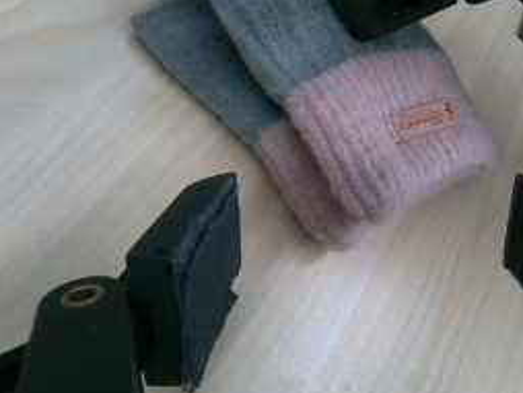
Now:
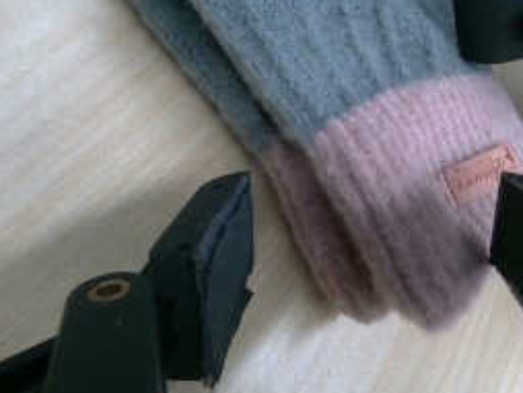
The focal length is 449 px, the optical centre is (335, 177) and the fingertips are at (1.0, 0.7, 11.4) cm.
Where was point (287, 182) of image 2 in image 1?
[274, 159]
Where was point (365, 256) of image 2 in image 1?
[331, 181]
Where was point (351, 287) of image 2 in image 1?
[325, 223]
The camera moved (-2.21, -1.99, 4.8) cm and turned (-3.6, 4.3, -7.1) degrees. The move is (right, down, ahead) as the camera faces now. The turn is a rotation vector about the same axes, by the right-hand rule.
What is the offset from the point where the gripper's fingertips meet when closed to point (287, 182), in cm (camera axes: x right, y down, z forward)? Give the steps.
In image 1: (274, 159)
Lens distortion: small
Without the rotation = (274, 159) rotated by (3.6, -4.3, 7.1) degrees = (243, 121)
Disparity in y = 121 - 182 = -61 px
Pixels from centre = 121 - 177 = -56 px
Depth = (focal length * move down - pixels from centre * move ahead) / disparity = (449 * (-1.99) - (-56) * 4.8) / (-61) = (-893.51 - (-268.8)) / (-61) = -624.71 / (-61) = 10.2 cm
Right of the camera = (x - centre x) * depth / focal length = (287 - 335) * 10.2 / 449 = -1.1 cm
Down from the camera = (y - centre y) * depth / focal length = (182 - 177) * 10.2 / 449 = 0.1 cm
Offset = (right, down, depth) - fingertips = (-1.1, 0.1, 10.2) - (1.0, 0.7, 11.4) = (-2.1, -0.6, -1.2) cm
Between the fingers? maybe
